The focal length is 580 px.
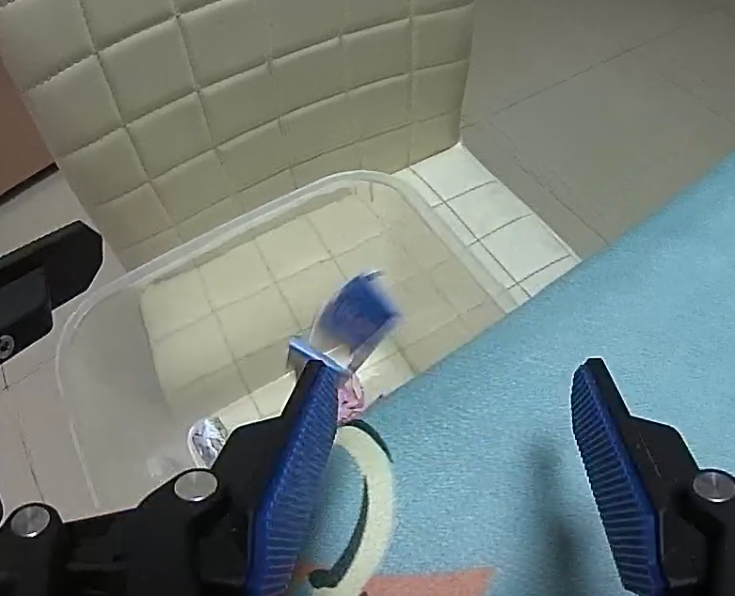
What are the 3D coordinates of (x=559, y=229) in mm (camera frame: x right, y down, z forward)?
(389, -137, 1132)

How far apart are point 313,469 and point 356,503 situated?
0.042 m

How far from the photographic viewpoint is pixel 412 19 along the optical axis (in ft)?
1.502

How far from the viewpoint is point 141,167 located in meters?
0.445

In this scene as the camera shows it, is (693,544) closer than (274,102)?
Yes

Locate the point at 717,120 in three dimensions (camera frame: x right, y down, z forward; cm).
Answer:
(90.9, -45.5, 126.8)

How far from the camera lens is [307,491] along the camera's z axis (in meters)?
0.101

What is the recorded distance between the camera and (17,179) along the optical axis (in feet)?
4.113

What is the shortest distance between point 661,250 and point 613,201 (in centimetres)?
108.7

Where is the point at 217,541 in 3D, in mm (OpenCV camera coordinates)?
(-22, 35, 76)

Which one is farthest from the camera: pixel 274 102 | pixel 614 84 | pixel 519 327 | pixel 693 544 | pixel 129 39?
pixel 614 84

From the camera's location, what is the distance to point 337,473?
0.493ft

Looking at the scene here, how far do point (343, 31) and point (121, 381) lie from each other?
0.325m

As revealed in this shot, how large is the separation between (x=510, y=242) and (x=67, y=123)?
41.7cm

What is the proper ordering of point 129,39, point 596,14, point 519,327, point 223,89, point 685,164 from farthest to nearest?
point 596,14 > point 685,164 > point 223,89 > point 129,39 > point 519,327

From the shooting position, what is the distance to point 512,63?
1.418m

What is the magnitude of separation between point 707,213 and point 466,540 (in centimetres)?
14.3

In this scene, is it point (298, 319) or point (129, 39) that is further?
point (298, 319)

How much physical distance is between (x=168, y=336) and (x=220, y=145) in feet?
0.559

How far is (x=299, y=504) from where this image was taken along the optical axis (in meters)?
0.096

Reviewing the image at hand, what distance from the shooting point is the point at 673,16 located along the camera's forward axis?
152.2cm

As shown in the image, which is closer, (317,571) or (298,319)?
(317,571)

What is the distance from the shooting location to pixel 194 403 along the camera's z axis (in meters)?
0.468
